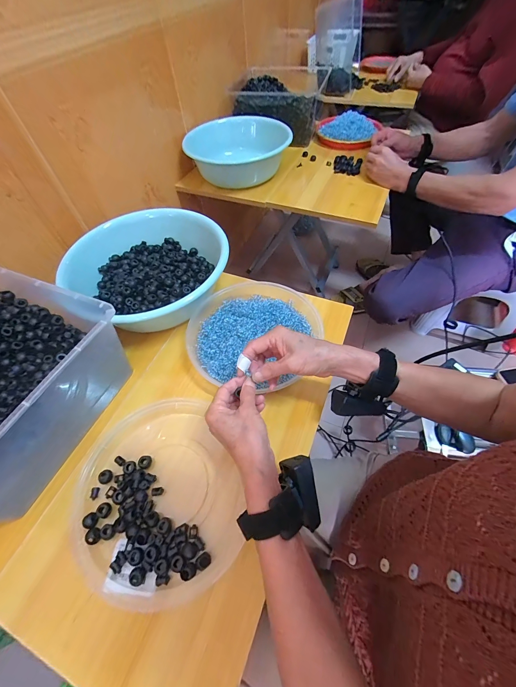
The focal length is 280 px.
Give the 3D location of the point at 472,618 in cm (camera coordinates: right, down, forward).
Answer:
(12.7, 16.3, 16.5)

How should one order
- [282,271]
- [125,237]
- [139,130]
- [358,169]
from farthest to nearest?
[282,271] → [358,169] → [139,130] → [125,237]

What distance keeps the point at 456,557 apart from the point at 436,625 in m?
0.046

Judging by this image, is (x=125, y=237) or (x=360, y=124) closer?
(x=125, y=237)

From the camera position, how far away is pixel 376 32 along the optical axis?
4.911 feet

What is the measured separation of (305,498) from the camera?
0.301m

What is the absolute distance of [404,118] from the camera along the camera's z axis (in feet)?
3.893

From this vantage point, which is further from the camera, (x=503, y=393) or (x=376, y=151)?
(x=376, y=151)

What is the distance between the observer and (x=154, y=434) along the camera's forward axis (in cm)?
41.0

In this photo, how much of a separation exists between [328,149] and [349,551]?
1.042m

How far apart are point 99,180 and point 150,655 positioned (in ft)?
2.605

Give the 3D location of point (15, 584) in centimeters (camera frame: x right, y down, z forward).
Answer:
(-28.2, 28.0, 32.4)

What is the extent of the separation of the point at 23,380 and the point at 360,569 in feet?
1.738

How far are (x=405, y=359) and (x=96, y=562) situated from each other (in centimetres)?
111.6

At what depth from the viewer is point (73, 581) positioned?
1.050 feet

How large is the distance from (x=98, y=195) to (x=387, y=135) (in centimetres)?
76.8

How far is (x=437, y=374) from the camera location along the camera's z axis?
33.1 centimetres

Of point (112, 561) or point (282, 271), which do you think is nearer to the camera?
point (112, 561)

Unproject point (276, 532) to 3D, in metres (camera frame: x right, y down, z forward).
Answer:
(0.017, 0.169, 0.249)

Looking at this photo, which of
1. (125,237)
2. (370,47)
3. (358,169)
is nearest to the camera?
(125,237)

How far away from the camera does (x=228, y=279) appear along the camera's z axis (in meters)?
0.609

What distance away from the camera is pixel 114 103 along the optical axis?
0.592 meters

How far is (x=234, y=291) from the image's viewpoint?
53.9cm
